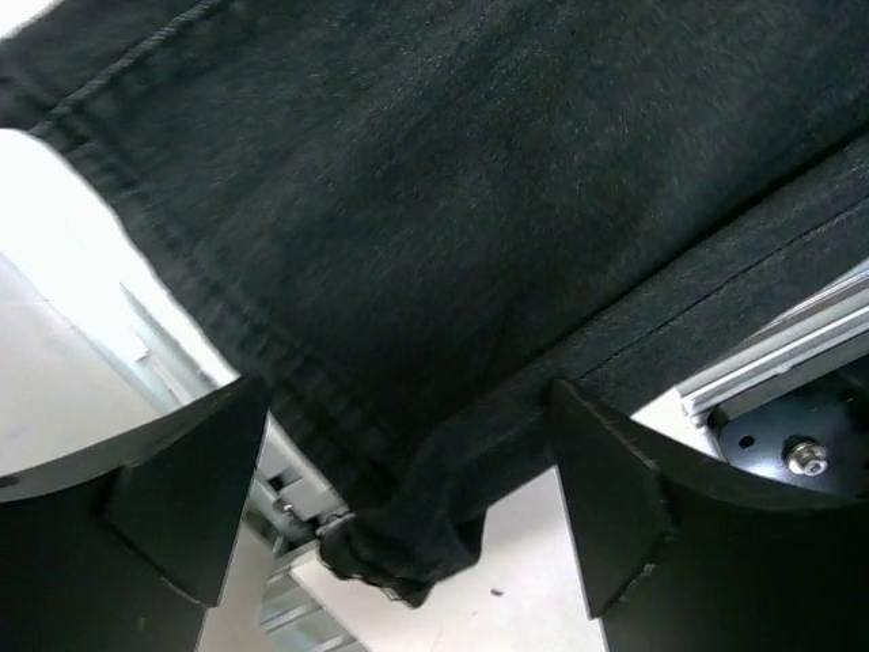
fingers to the cloth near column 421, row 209 how far
A. 1.3 inches
B. 2.3 inches
B
